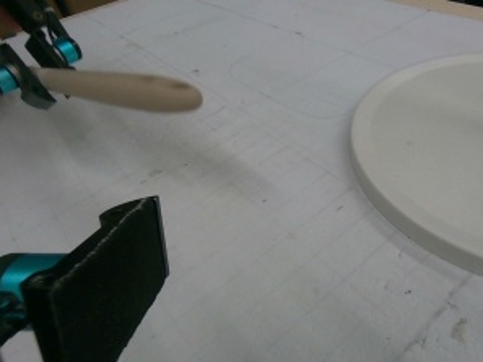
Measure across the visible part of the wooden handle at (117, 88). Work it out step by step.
Real size: about 1.7 cm
Edge pixels: (116, 105), (118, 74)
Apparent size = sqrt((118 - 116)^2 + (105 - 74)^2) = 31 px
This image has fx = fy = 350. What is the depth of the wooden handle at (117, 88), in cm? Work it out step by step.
Depth = focal length * real size / apparent size = 350 * 1.7 / 31 = 19.2 cm
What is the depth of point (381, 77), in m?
0.290
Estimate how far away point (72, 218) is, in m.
0.215
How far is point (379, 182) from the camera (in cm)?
19.0
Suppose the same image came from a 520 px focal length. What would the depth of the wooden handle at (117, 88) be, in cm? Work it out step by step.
Depth = focal length * real size / apparent size = 520 * 1.7 / 31 = 28.5 cm
